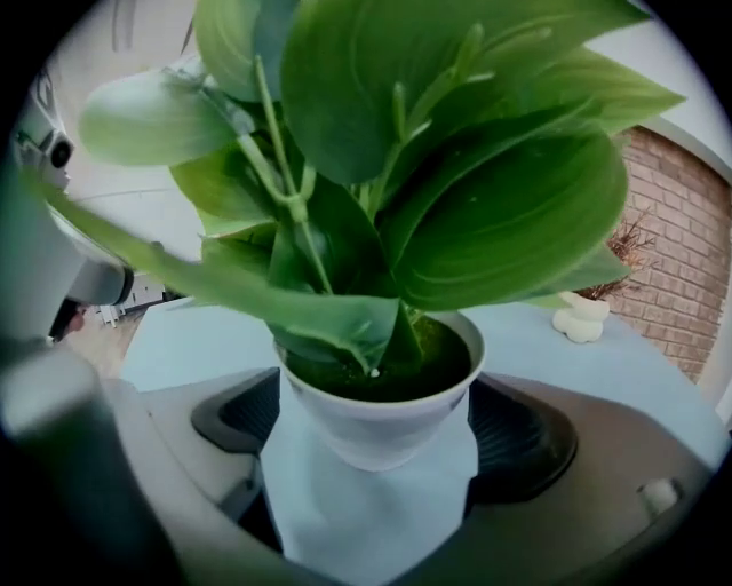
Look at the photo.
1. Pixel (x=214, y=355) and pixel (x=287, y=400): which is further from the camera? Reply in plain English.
From the camera's viewpoint, the farther of pixel (x=214, y=355) and pixel (x=287, y=400) is pixel (x=214, y=355).
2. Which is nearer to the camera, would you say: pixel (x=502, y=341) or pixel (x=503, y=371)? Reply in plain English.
Comparing how far pixel (x=502, y=341) and pixel (x=503, y=371) are from the camera, the nearer is pixel (x=503, y=371).
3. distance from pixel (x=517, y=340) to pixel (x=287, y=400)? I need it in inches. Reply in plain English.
The vector from pixel (x=517, y=340) to pixel (x=287, y=400) has a length of 11.7 inches.
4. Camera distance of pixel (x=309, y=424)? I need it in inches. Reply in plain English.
Along the camera's viewing axis, pixel (x=309, y=424) is 4.3 inches out.
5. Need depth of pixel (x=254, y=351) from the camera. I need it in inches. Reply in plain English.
Pixel (x=254, y=351) appears at a camera distance of 7.7 inches.
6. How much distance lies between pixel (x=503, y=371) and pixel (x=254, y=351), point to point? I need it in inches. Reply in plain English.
The distance of pixel (x=503, y=371) from pixel (x=254, y=351) is about 11.8 inches.
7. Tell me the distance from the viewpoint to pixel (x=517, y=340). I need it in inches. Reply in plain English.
From the viewpoint of this photo, pixel (x=517, y=340) is 7.9 inches away.
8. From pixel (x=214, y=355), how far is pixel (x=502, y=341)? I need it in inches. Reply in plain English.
A straight line from pixel (x=214, y=355) to pixel (x=502, y=341) would be 15.6 inches long.
